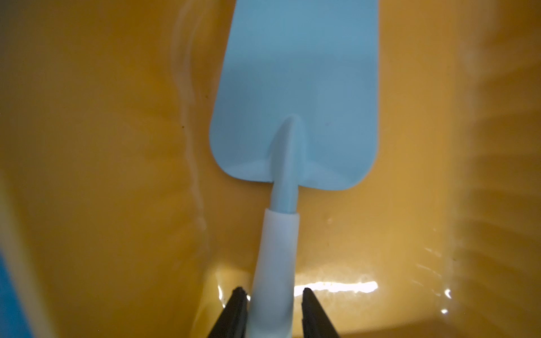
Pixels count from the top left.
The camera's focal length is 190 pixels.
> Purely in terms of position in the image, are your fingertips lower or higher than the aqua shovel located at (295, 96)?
Lower
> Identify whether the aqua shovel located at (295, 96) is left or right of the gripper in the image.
Right
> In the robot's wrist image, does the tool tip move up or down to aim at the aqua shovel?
Up
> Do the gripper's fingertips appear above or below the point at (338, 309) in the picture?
Above
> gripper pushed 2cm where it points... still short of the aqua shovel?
Yep
